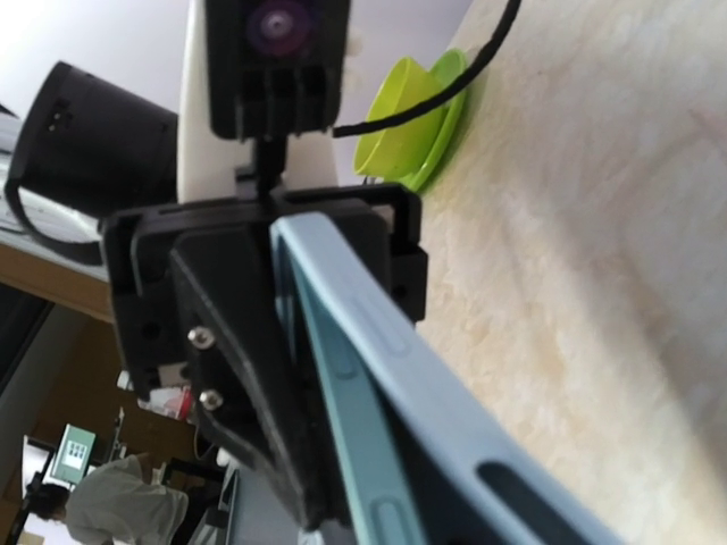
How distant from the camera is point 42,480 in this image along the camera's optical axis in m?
3.262

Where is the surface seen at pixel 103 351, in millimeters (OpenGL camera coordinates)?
(-2269, -704, -4908)

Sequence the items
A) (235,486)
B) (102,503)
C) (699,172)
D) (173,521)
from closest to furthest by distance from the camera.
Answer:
(699,172), (235,486), (102,503), (173,521)

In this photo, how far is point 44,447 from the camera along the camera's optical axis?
3501 millimetres

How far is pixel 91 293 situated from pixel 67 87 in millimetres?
1655

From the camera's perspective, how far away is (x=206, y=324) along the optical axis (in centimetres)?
13.9

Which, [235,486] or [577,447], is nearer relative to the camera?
[577,447]

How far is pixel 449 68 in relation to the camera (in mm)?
485

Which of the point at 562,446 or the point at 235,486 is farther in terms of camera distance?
the point at 235,486

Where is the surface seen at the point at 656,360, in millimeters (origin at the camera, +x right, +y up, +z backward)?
(101, -30, -182)

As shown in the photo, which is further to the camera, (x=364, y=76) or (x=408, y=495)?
(x=364, y=76)

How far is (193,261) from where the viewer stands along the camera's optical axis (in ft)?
0.462

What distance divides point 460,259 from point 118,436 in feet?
11.932

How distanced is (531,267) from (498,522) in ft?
0.746

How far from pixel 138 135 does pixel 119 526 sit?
2741mm

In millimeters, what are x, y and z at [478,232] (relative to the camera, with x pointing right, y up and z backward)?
(75, 25, -357)

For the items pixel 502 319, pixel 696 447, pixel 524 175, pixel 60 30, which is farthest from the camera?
pixel 60 30

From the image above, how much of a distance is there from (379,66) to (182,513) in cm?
270.2

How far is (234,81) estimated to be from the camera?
0.134 meters

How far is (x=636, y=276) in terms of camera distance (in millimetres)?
206

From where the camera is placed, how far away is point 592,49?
0.962 feet

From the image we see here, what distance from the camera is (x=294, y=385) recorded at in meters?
0.119

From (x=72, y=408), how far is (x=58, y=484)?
1.404 metres
